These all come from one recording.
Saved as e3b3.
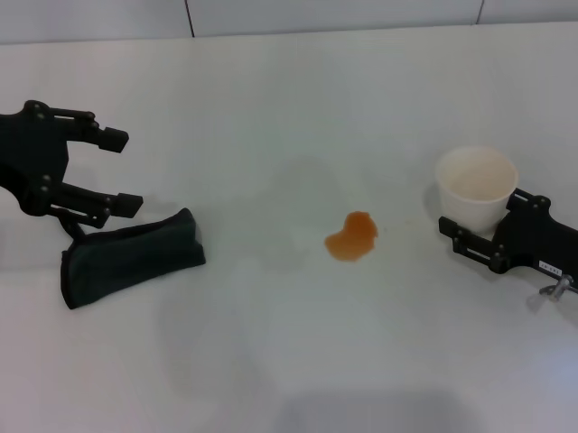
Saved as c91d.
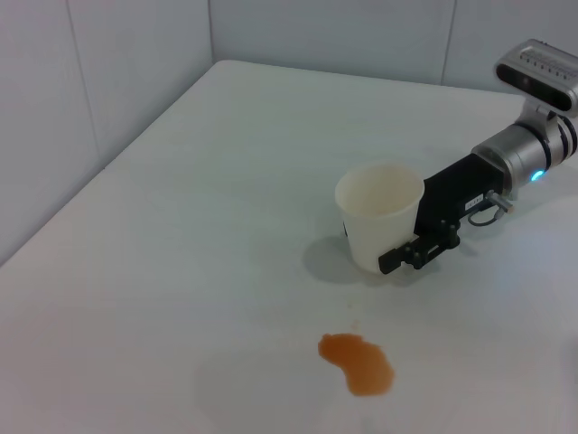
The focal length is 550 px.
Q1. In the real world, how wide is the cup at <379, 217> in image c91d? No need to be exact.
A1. 7 cm

